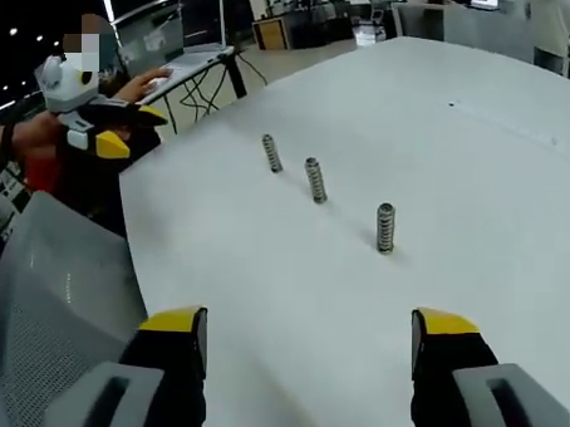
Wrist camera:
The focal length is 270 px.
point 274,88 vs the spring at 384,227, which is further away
point 274,88
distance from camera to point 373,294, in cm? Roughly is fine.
22
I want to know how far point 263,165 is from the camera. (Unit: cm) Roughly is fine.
41
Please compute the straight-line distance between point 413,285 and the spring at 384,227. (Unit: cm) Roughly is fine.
6
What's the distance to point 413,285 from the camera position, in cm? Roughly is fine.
21
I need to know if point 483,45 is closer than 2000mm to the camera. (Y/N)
Y
